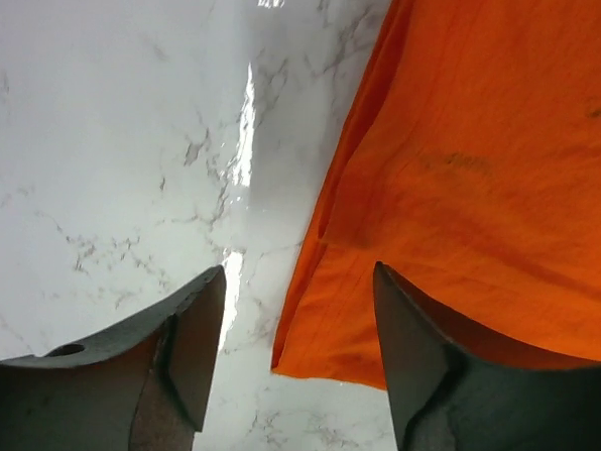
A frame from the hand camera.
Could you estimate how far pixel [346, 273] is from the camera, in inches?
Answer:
Estimated at 7.2 inches.
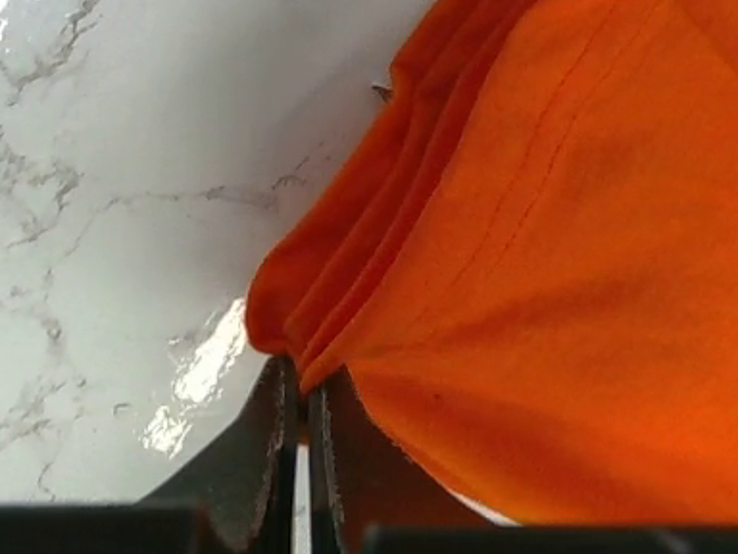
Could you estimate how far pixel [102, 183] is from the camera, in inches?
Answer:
Estimated at 5.9 inches.
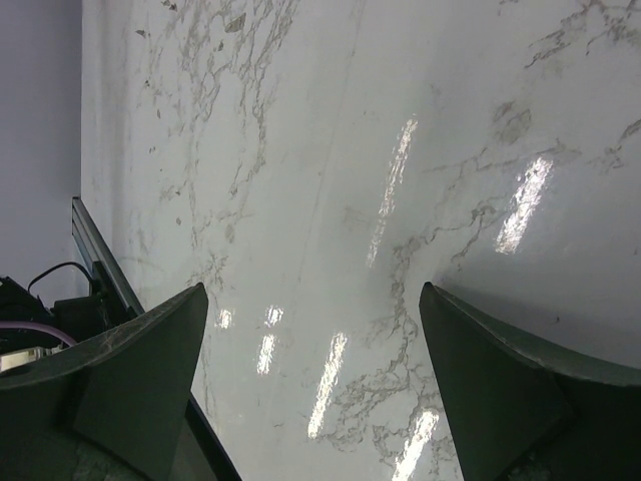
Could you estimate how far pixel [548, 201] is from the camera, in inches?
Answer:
Estimated at 4.6 inches.
